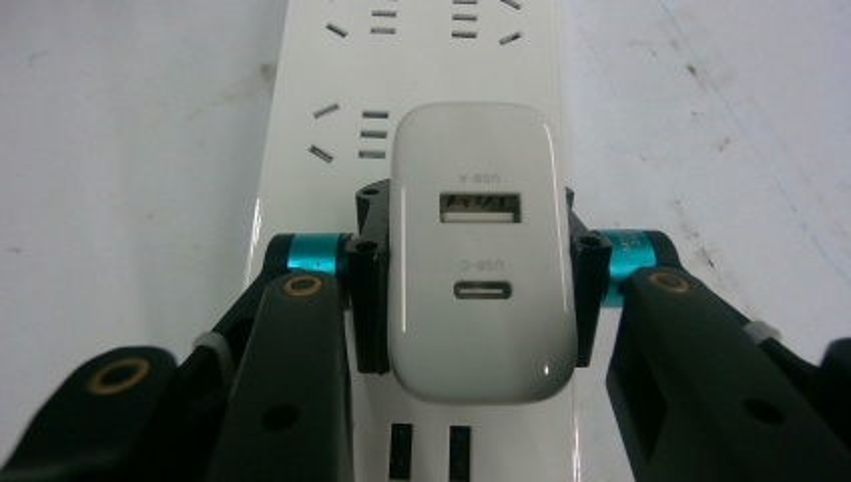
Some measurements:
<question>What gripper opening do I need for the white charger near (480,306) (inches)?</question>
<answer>1.3 in</answer>
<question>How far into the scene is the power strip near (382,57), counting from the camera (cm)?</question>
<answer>13.2 cm</answer>
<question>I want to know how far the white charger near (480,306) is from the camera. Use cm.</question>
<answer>7.6 cm</answer>
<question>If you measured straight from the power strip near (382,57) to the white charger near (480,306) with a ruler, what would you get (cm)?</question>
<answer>9.0 cm</answer>
